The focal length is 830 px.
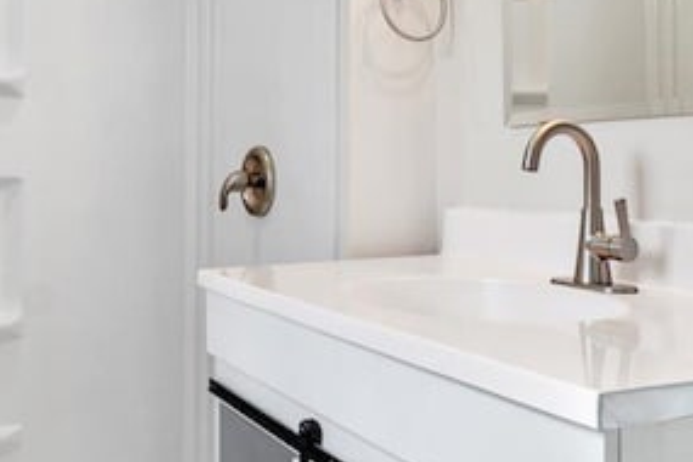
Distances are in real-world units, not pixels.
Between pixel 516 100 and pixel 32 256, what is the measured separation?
3.76 feet

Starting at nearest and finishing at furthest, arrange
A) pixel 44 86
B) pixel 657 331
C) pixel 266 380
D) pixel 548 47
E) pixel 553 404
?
pixel 553 404
pixel 657 331
pixel 266 380
pixel 548 47
pixel 44 86

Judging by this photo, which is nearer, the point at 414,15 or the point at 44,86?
the point at 414,15

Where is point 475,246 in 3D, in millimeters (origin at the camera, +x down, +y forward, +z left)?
(25, 1441, -204)

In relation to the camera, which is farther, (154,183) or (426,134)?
(154,183)

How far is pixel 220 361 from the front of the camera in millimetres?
1216

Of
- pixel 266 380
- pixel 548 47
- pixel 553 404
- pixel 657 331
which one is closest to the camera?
pixel 553 404

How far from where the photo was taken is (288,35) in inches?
65.1

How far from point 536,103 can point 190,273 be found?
40.5 inches

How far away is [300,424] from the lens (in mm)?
986

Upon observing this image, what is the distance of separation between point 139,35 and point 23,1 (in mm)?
295

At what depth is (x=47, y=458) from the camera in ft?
6.28

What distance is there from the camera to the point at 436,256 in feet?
4.91

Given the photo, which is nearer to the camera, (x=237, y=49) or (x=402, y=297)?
(x=402, y=297)

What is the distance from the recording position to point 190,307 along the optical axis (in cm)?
208

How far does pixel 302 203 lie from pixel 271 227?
0.16m

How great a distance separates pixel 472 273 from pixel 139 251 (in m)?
1.01

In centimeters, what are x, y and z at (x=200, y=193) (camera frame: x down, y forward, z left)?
(-10, 206, 37)

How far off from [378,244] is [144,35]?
90 cm

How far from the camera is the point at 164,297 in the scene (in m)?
2.05

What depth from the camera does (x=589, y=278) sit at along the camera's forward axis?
1.14m

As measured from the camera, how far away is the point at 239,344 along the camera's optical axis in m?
1.14

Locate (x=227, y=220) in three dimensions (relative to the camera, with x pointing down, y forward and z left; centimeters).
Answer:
(-3, 195, 29)
